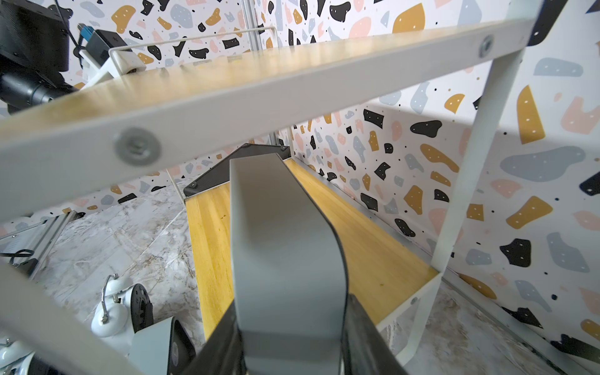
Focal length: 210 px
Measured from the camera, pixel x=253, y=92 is 2.0 in away.
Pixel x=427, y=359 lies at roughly 10.5 in from the camera.
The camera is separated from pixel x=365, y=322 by 2.9 in.
